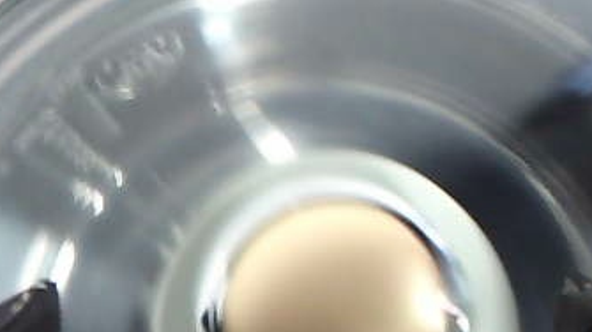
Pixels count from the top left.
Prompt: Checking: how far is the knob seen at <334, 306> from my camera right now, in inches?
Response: 5.7 inches

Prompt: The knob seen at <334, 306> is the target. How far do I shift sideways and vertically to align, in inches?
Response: right 0.2 inches / down 0.3 inches

